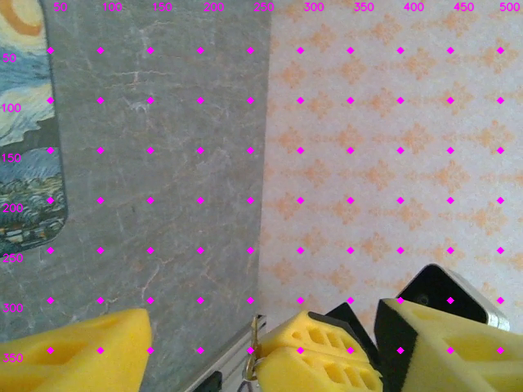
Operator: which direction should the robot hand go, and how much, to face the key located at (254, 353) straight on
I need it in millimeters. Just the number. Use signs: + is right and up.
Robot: -3, -45
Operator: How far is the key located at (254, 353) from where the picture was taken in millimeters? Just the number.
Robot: 133
